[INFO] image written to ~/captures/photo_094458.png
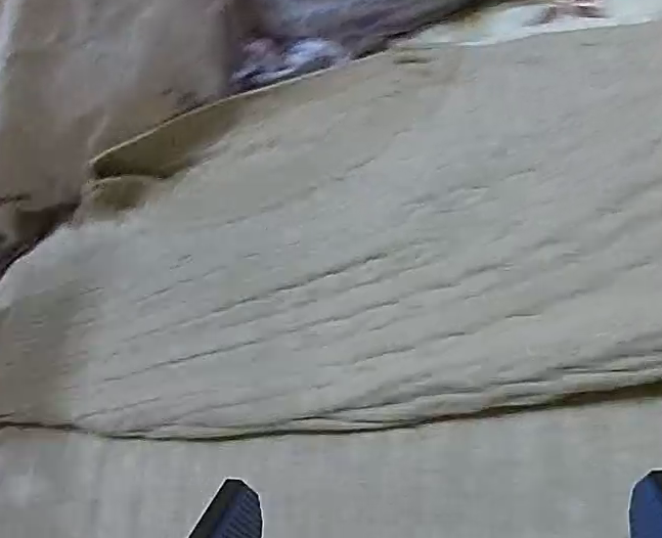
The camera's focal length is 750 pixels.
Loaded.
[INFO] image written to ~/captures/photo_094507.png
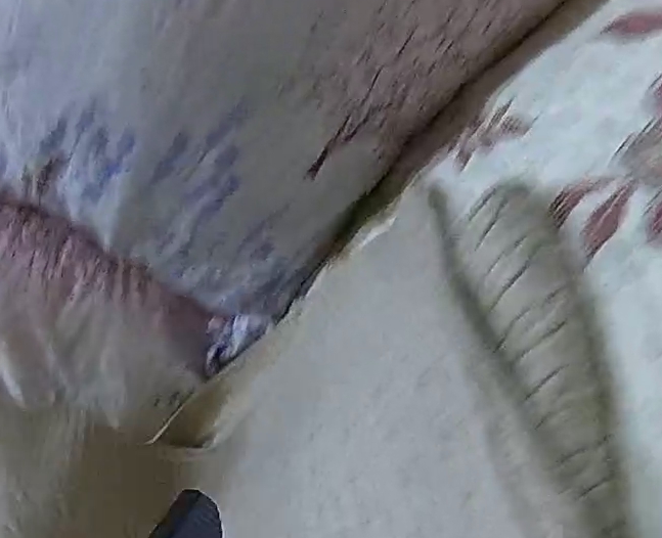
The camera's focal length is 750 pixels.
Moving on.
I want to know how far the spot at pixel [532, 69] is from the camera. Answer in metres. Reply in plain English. Estimated at 0.345 m.
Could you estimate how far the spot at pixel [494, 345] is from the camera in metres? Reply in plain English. Somewhere near 0.262 m.
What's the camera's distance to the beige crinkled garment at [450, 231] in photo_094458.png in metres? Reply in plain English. It's 0.268 m away.
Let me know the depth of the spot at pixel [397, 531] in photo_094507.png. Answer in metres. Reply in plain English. It's 0.261 m away.
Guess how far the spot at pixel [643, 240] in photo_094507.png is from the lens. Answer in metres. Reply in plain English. 0.230 m, roughly.
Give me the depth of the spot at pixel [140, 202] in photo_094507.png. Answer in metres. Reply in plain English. I'd estimate 0.404 m.
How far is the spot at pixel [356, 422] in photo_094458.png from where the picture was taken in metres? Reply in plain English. About 0.238 m from the camera.
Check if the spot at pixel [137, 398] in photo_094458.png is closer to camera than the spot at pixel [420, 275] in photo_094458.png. No.
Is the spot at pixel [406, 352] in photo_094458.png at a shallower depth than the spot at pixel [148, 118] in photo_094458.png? Yes.
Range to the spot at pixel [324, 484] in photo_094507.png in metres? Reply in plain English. Close to 0.320 m.
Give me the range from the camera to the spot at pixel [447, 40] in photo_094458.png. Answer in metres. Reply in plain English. That's 0.364 m.
